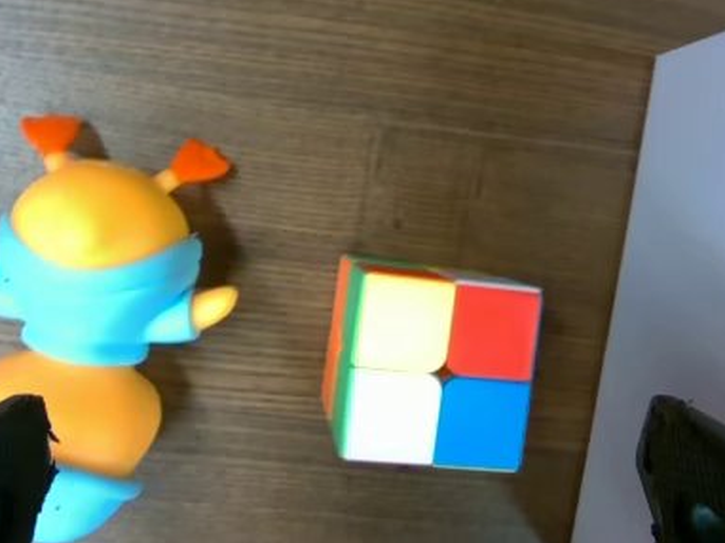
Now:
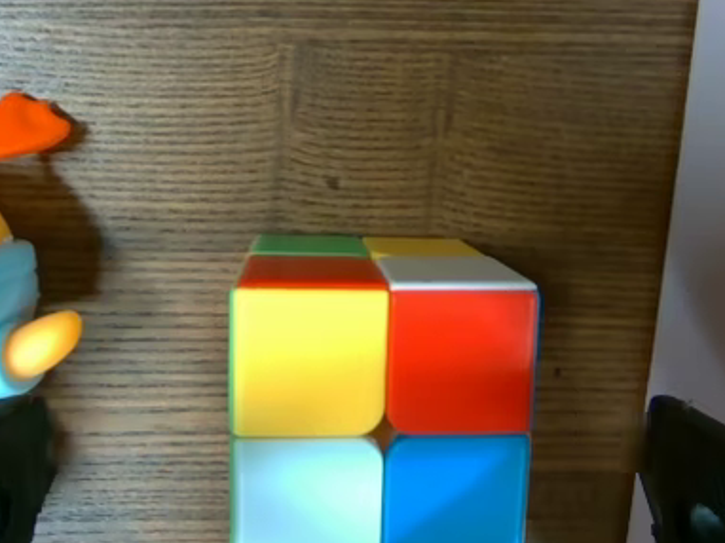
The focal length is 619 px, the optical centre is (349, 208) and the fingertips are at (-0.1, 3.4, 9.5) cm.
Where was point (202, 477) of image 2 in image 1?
[281, 428]
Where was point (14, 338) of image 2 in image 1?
[196, 300]
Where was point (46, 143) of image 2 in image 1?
[215, 175]
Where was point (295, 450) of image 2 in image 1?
[389, 378]
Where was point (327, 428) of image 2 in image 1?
[410, 366]
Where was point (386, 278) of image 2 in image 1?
[450, 277]
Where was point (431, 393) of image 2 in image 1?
[475, 350]
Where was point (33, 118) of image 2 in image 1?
[207, 158]
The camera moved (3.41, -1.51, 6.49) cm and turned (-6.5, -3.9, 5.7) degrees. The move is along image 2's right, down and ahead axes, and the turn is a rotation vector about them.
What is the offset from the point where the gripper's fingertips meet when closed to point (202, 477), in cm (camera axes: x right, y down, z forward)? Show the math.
Match in image 1: (281, 428)
Lens distortion: small
With the camera's turn undone = (281, 428) rotated by (6.5, 3.9, -5.7) degrees = (343, 354)
Shift in x = 343 - 202 = 141 px
Pixels from centre = 343 - 349 = -6 px
Depth = (focal length * move right - pixels from centre * move ahead) / shift = (619 * 3.41 - (-6) * 6.49) / 141 = (2110.79 - (-38.94)) / 141 = 2149.73 / 141 = 15.2 cm
Right of the camera = (x - centre x) * depth / focal length = (202 - 349) * 15.2 / 619 = -3.6 cm
Down from the camera = (y - centre y) * depth / focal length = (477 - 208) * 15.2 / 619 = 6.6 cm
From the fingertips = (right, down, depth) - fingertips = (-3.6, 6.6, 15.2) - (-0.1, 3.4, 9.5) = (-3.5, 3.2, 5.7) cm
If I closed now, would that point be between the fingertips? no
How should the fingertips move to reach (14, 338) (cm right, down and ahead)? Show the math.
Match in image 1: (196, 300)
Lens distortion: small
With the camera's turn undone = (196, 300) rotated by (6.5, 3.9, -5.7) degrees = (248, 241)
Shift in x = 248 - 14 = 234 px
Pixels from centre = 248 - 349 = -101 px
Depth = (focal length * move right - pixels from centre * move ahead) / shift = (619 * 3.41 - (-101) * 6.49) / 234 = (2110.79 - (-655.49)) / 234 = 2766.28 / 234 = 11.8 cm
Right of the camera = (x - centre x) * depth / focal length = (14 - 349) * 11.8 / 619 = -6.4 cm
Down from the camera = (y - centre y) * depth / focal length = (338 - 208) * 11.8 / 619 = 2.5 cm
From the fingertips = (right, down, depth) - fingertips = (-6.4, 2.5, 11.8) - (-0.1, 3.4, 9.5) = (-6.3, -0.9, 2.3) cm
If I closed now, would that point be between the fingertips? no
